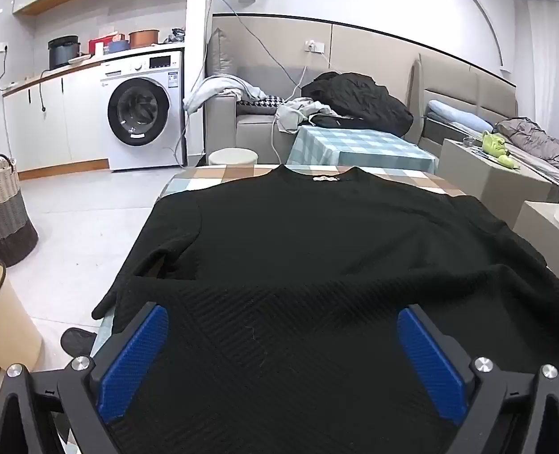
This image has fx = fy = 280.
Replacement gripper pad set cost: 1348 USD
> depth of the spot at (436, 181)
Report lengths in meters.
0.87
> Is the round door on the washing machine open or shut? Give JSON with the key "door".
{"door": "shut"}
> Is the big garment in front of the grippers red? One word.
No
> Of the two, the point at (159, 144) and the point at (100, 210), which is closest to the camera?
point at (100, 210)
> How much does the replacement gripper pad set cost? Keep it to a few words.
1348 USD
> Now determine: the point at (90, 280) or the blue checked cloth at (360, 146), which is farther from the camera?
blue checked cloth at (360, 146)
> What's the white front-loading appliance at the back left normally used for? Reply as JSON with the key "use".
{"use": "washing clothes"}
